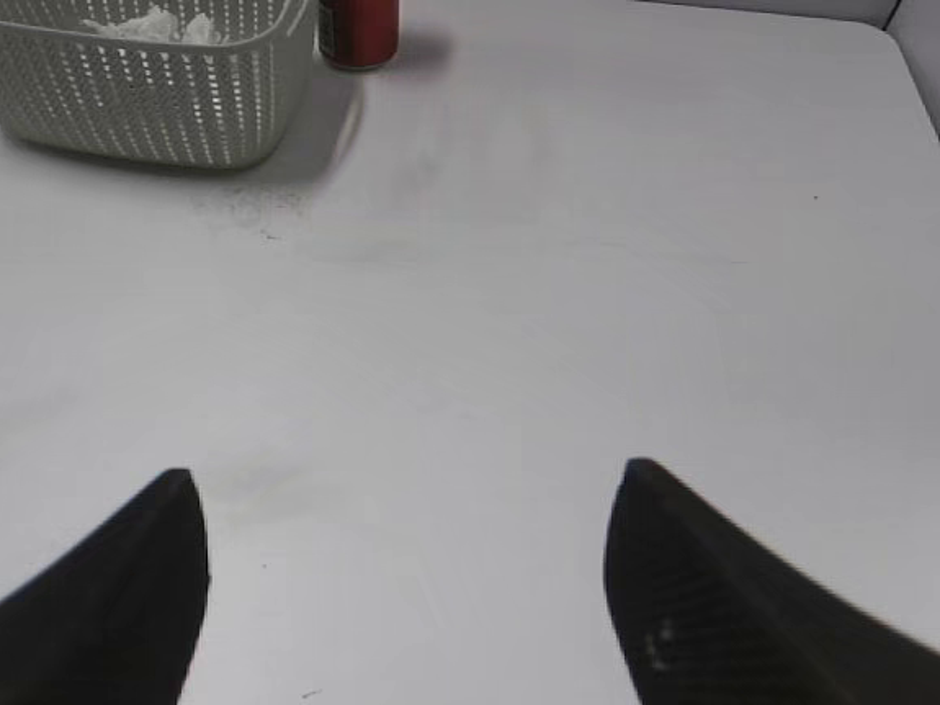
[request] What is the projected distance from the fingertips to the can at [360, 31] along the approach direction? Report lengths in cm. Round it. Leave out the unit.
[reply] 43
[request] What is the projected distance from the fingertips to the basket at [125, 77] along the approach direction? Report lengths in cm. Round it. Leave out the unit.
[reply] 33
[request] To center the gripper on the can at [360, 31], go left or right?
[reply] left
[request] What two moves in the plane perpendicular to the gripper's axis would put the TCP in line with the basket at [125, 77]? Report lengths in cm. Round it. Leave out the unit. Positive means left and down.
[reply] (14, -4)
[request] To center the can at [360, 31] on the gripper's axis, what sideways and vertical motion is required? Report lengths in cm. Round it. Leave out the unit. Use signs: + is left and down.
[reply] (2, -5)
